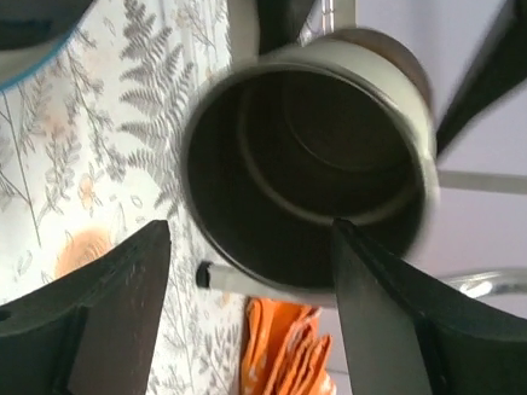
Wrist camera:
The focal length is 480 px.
Does the extended centerline of the gripper come within 0.01 m of the cream-and-tan cup?
1. No 2. Yes
1.
How far forward along the tool axis does the cream-and-tan cup sit relative to the gripper's fingertips?
1. 0.118 m 2. 0.055 m 3. 0.255 m
2.
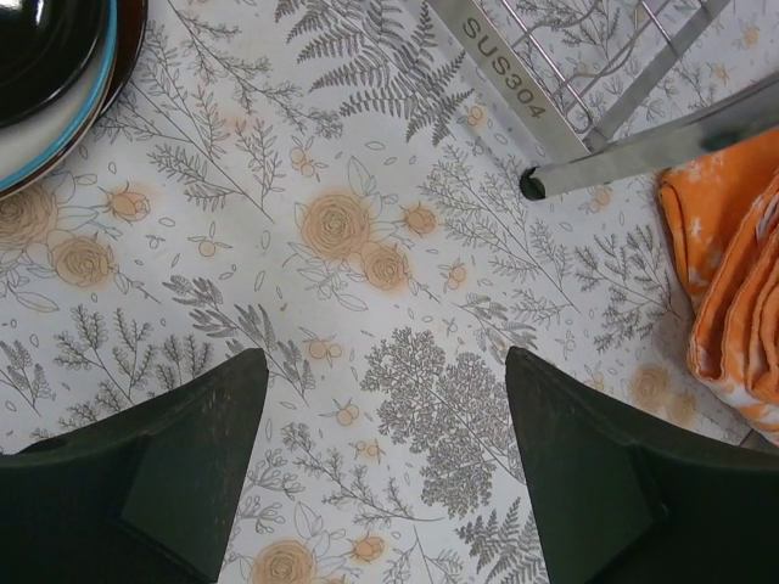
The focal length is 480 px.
How far forward along the tool axis does the orange cloth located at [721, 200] sit relative to the gripper's fingertips?
1. 0.127 m 2. 0.215 m
2.
